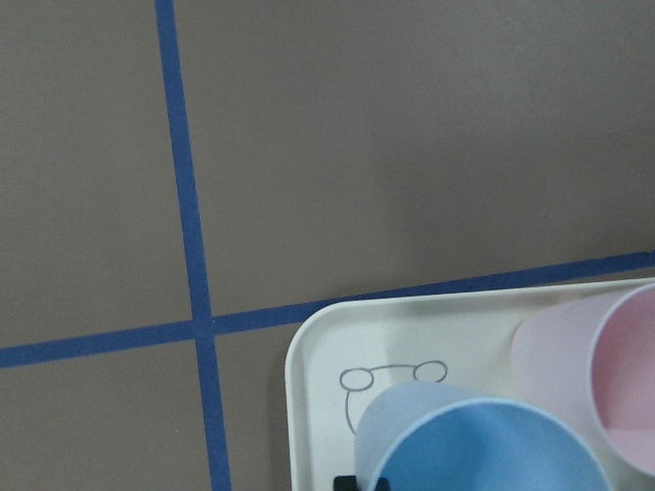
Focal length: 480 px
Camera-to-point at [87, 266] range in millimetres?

248 mm

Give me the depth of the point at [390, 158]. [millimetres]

276 mm

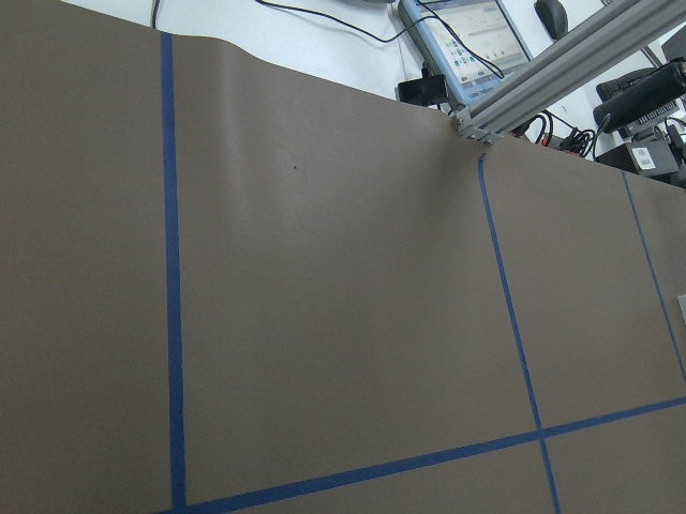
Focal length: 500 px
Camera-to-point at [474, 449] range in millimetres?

497 mm

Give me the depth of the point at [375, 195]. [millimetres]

531 mm

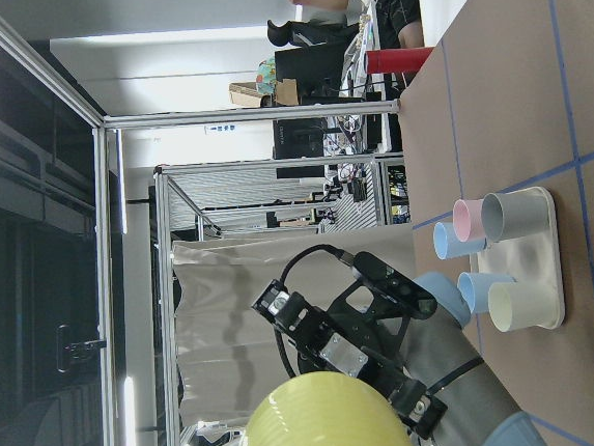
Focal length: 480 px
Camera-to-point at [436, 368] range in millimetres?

509 mm

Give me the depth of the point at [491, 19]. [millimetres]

872 mm

